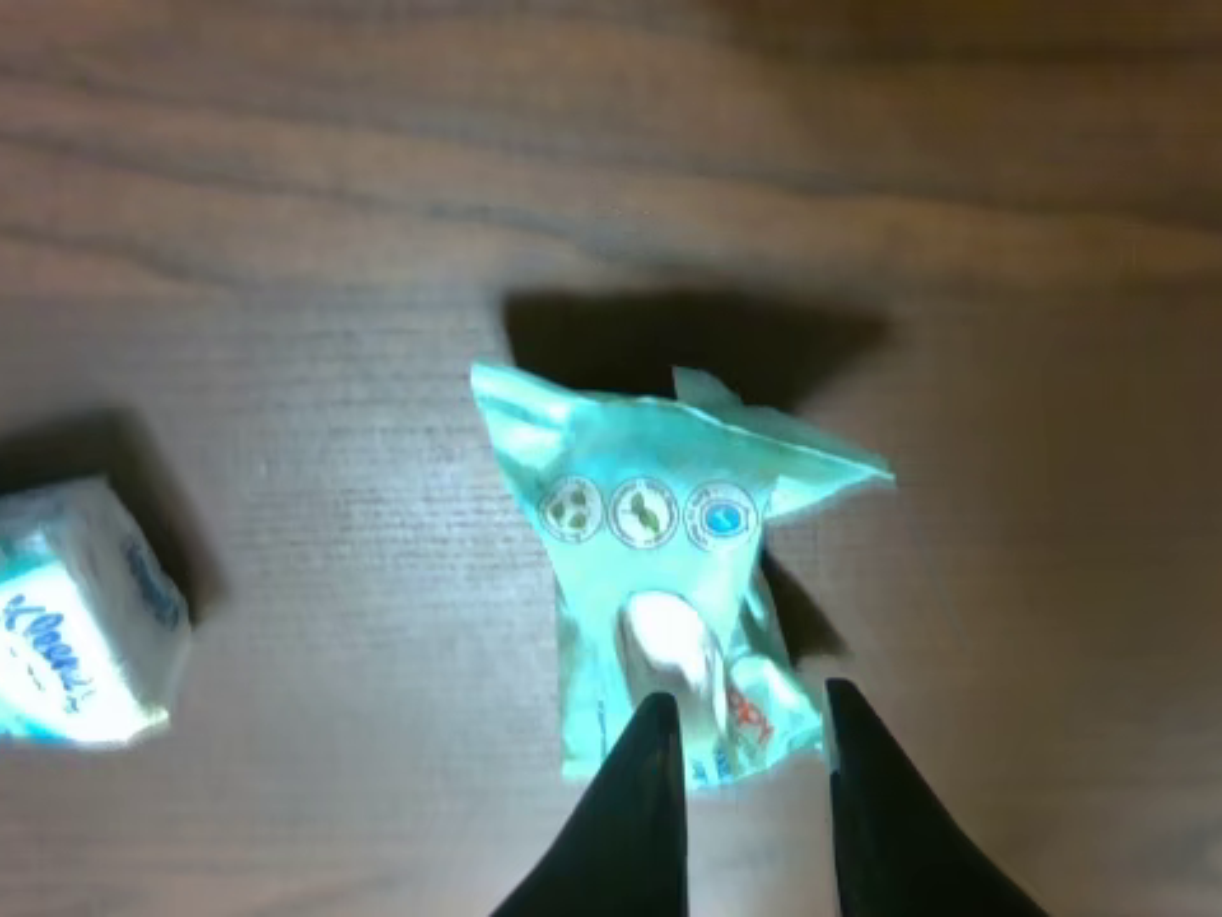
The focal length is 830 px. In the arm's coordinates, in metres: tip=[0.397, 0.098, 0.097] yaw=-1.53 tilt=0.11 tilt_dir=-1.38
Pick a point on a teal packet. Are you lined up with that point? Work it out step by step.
Teal packet: pixel (57, 615)
Going straight down, the gripper lands at: (697, 522)
Offset right in the picture ≈ -0.126 m
Offset up in the picture ≈ -0.025 m
Picture right, in the arm's axes = (cos(yaw), sin(yaw)) = (cos(-1.53), sin(-1.53)) = (0.041, -0.999)
Picture up, in the arm's axes = (-sin(yaw), cos(yaw)) = (0.999, 0.041)
Move = offset right * picture right + offset up * picture up = -0.126 * (0.041, -0.999) + (-0.025) * (0.999, 0.041) = (-0.030, 0.125) m
Goal = tip + move = (0.397, 0.098) + (-0.030, 0.125) = (0.367, 0.223) m
Distance to move = sqrt((-0.030)^2 + 0.125^2) = 0.129 m
Lined up (within 0.02 m)? 0.129 >= 0.02, so no
